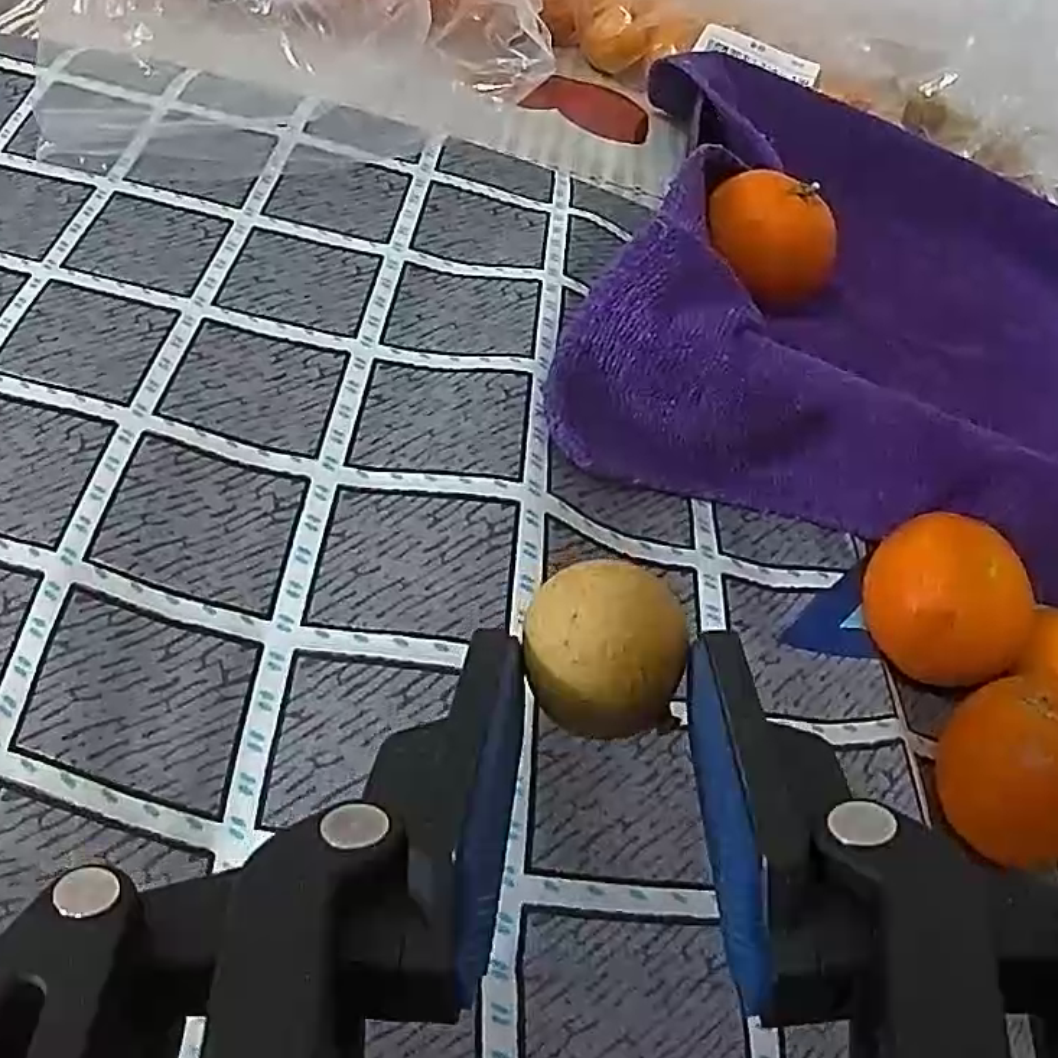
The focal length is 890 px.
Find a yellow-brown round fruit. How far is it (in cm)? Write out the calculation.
Pixel: (606, 645)
Edges: (605, 559), (605, 741)
Span in the image = 741 - 559 = 182 px
True span: about 2.4 cm
Distance from the camera = focal length * true span / span in the image = 890 * 2.4 / 182 = 11.7 cm
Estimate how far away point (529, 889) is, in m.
0.124
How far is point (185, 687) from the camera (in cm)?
13.1
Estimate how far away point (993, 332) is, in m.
0.308
